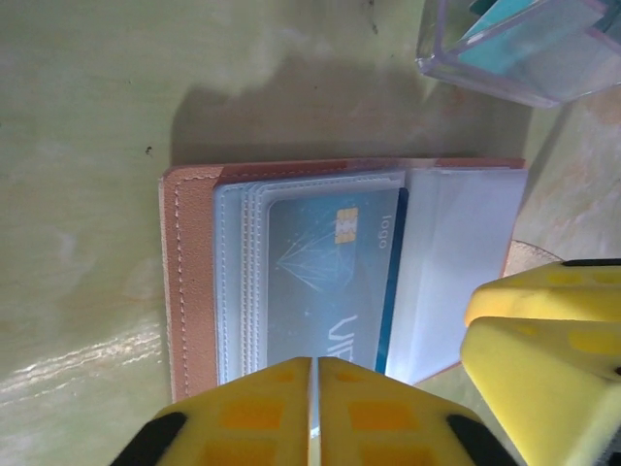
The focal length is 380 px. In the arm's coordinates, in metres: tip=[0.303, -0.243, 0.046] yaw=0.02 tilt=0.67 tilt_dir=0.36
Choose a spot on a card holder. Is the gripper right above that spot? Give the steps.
Card holder: at (192, 209)
Going straight down, the gripper lands at: (272, 317)
Gap right in the picture ≈ -0.018 m
Gap up in the picture ≈ 0.033 m
Picture right, in the arm's axes = (cos(yaw), sin(yaw)) = (cos(0.02), sin(0.02)) = (1.000, 0.020)
Picture up, in the arm's axes = (-sin(yaw), cos(yaw)) = (-0.020, 1.000)
Move = gap right × picture right + gap up × picture up = -0.018 × (1.000, 0.020) + 0.033 × (-0.020, 1.000) = (-0.019, 0.033) m
New position = tip + move = (0.303, -0.243) + (-0.019, 0.033) = (0.284, -0.210) m
Length of the move = √((-0.019)² + 0.033²) = 0.038 m
Lined up (within 0.02 m)? 0.038 ≥ 0.02, so no
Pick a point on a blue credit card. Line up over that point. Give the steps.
Blue credit card: at (331, 242)
Going straight down, the gripper lands at: (272, 317)
Gap right in the picture ≈ 0.020 m
Gap up in the picture ≈ 0.020 m
Picture right, in the arm's axes = (cos(yaw), sin(yaw)) = (cos(0.02), sin(0.02)) = (1.000, 0.020)
Picture up, in the arm's axes = (-sin(yaw), cos(yaw)) = (-0.020, 1.000)
Move = gap right × picture right + gap up × picture up = 0.020 × (1.000, 0.020) + 0.020 × (-0.020, 1.000) = (0.020, 0.020) m
New position = tip + move = (0.303, -0.243) + (0.020, 0.020) = (0.323, -0.223) m
Length of the move = √(0.020² + 0.020²) = 0.028 m
Lined up before the move (within 0.02 m)? 0.028 ≥ 0.02, so no
